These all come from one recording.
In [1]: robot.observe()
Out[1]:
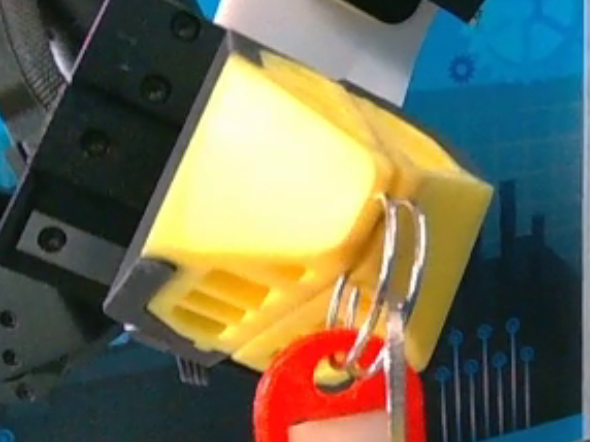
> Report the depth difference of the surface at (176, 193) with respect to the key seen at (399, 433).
Around 3.7 centimeters
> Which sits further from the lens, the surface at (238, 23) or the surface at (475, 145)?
The surface at (475, 145)
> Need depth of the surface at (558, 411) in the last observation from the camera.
Around 95.8 centimeters
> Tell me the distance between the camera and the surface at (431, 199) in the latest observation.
Around 11.7 centimeters
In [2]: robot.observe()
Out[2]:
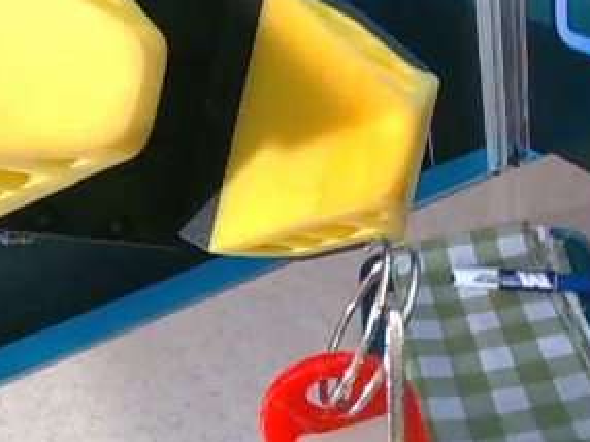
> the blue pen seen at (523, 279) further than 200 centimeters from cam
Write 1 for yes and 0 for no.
0
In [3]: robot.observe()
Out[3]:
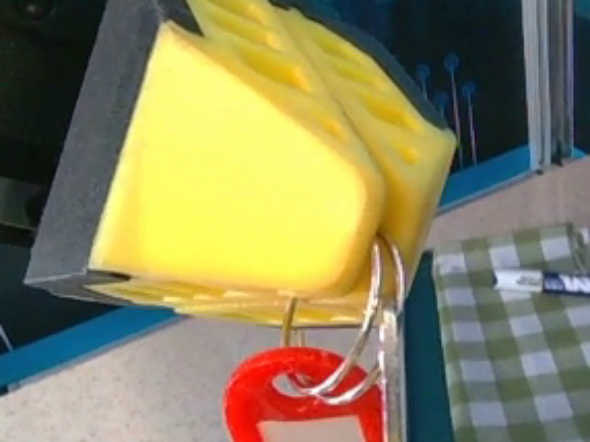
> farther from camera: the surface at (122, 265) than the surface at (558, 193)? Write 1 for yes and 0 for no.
0
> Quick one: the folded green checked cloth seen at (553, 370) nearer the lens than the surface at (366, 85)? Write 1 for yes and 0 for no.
0
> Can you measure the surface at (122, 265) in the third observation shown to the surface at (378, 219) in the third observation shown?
Around 3.4 centimeters
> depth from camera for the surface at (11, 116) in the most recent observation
Around 15.6 centimeters
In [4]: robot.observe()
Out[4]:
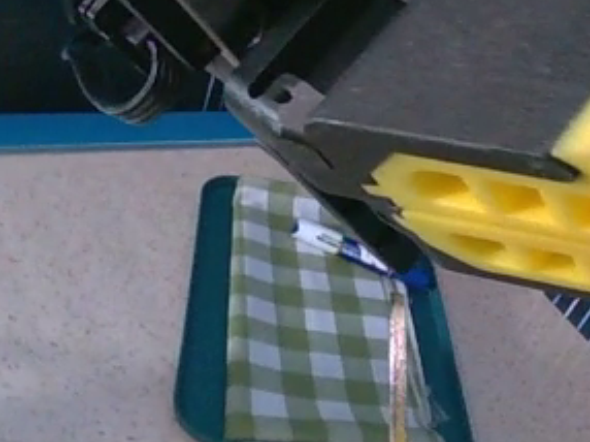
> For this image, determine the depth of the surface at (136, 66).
Around 17.3 centimeters
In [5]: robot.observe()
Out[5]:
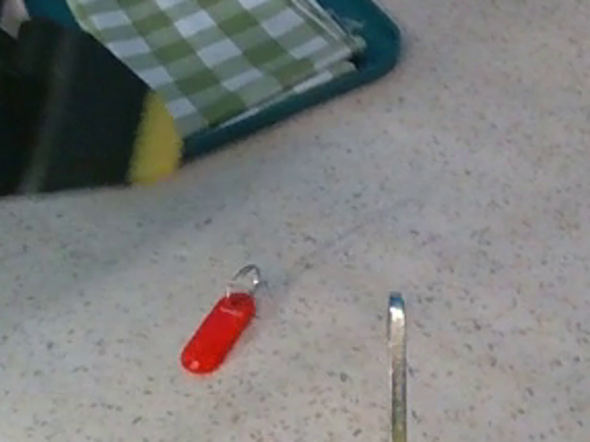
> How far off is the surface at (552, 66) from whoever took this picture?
Around 49.3 centimeters
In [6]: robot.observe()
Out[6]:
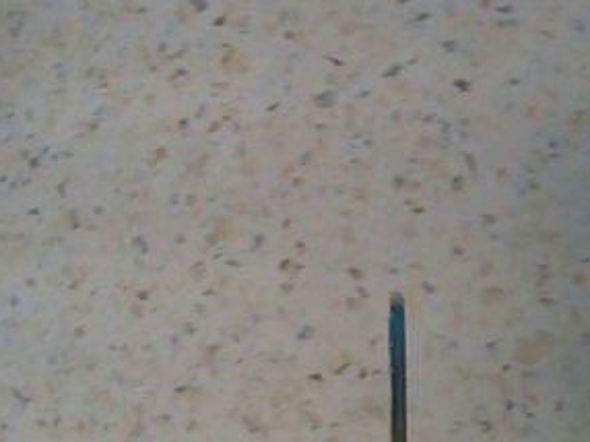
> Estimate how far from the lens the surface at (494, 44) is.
Around 13.1 centimeters
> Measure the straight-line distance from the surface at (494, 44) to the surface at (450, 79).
Around 0.9 centimeters
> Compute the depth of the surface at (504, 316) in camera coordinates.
Around 12.6 centimeters
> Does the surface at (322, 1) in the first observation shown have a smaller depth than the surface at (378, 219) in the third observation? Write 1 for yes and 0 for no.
0
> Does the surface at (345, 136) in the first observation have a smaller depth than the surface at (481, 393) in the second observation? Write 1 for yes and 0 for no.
1
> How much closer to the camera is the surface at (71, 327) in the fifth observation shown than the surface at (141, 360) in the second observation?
31.6 centimeters
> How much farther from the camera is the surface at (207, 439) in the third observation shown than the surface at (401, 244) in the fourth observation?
48.8 centimeters
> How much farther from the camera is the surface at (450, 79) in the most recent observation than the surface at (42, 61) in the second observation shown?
3.3 centimeters
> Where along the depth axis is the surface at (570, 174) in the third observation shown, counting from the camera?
Around 87.6 centimeters
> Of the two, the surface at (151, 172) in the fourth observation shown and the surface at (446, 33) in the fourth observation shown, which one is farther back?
The surface at (151, 172) in the fourth observation shown
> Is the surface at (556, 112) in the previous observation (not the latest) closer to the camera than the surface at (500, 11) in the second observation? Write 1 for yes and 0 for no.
1
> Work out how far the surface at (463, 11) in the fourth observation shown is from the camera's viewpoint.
Around 10.4 centimeters
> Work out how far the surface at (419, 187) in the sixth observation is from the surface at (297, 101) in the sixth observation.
Around 3.1 centimeters
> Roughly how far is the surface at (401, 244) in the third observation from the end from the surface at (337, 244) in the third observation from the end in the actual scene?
Around 56.3 centimeters
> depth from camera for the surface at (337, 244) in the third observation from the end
Around 72.8 centimeters
